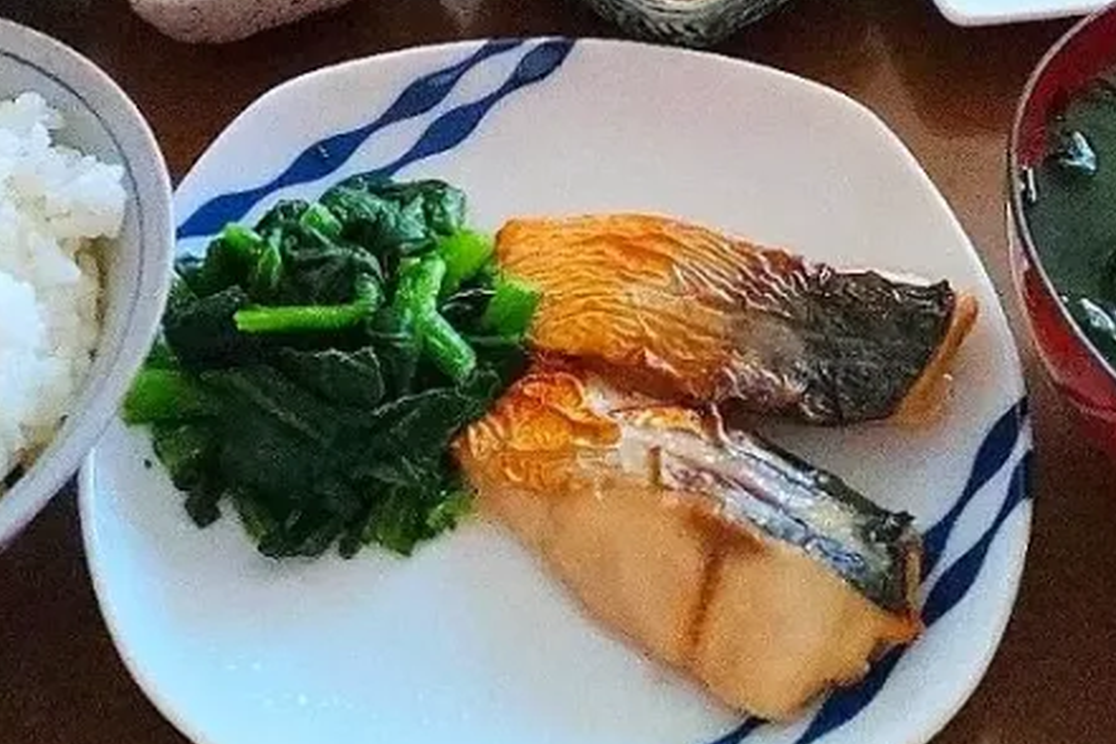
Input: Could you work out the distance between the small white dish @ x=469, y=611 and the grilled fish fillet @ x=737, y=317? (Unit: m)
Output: It comes to 0.069 metres.
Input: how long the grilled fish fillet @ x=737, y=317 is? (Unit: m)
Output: About 0.077 metres.
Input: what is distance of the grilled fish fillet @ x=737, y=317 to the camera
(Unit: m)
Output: I'd estimate 0.402 metres.
